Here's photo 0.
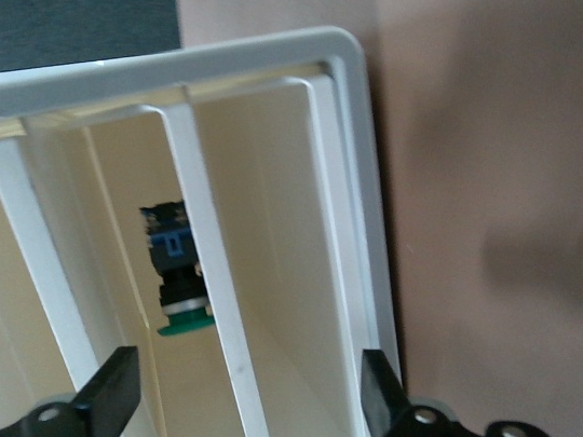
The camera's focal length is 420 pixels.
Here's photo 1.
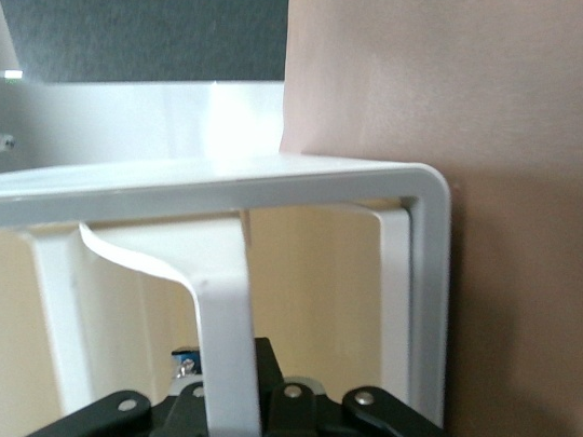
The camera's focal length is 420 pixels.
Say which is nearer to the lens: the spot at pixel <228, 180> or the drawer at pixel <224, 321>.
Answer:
the drawer at pixel <224, 321>
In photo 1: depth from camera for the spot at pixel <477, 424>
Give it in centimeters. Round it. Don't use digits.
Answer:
seventeen centimetres
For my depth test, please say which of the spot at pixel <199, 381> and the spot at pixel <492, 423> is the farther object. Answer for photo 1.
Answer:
the spot at pixel <492, 423>
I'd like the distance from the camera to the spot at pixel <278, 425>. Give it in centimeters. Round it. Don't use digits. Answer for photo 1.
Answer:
ten centimetres
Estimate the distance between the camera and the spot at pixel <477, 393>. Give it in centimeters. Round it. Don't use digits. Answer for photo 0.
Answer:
nineteen centimetres
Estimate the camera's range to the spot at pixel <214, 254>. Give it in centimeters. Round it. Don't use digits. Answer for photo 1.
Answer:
twelve centimetres
